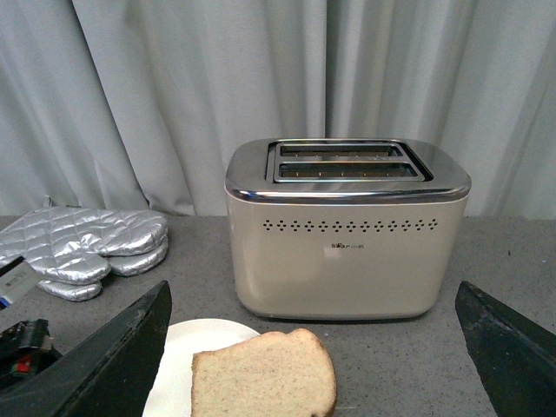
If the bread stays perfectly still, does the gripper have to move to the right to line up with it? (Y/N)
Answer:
N
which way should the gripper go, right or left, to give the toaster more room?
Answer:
left
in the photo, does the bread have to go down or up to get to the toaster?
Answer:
up
